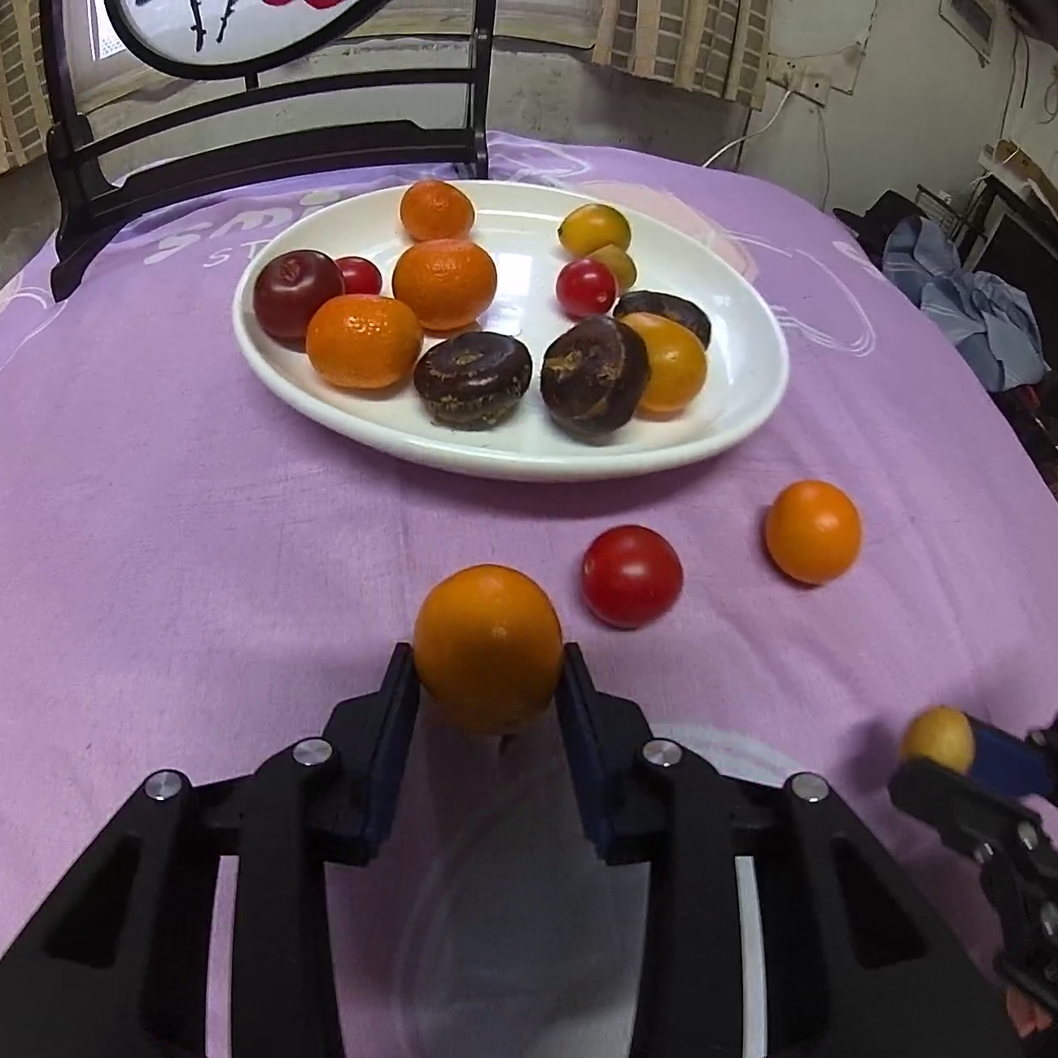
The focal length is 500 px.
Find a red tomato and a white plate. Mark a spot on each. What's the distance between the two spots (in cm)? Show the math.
Red tomato: pixel (630, 563), depth ≈ 13.4 cm
White plate: pixel (517, 222), depth ≈ 27.1 cm
Offset across the image ≈ 20.6 cm
Depth offset = 27.1 − 13.4 = 13.7 cm
Straight-line distance = √(offset across the image² + depth offset²) = √(20.6² + 13.7²) = 24.7 cm
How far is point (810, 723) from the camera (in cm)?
13.3
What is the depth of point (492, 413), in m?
0.169
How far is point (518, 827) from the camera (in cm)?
11.6
